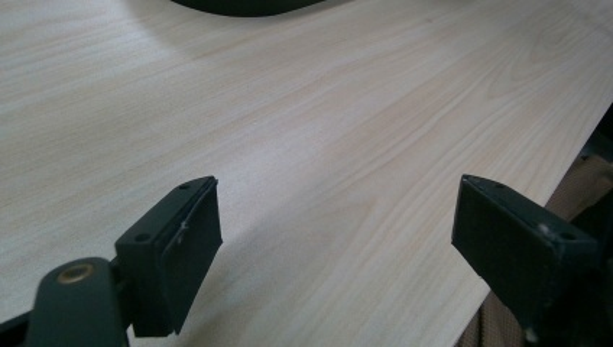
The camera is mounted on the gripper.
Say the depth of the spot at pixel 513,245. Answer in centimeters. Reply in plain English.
From the viewpoint of this photo, the spot at pixel 513,245 is 7.3 cm away.
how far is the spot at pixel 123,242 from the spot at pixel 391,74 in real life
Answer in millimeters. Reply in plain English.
The Euclidean distance from the spot at pixel 391,74 to the spot at pixel 123,242 measures 192 mm.
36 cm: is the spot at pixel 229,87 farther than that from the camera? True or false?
false
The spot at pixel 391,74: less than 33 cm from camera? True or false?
true
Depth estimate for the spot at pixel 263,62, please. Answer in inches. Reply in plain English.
The spot at pixel 263,62 sits 7.3 in from the camera.
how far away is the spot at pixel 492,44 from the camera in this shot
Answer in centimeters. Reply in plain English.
Measured from the camera, the spot at pixel 492,44 is 26.5 cm away.
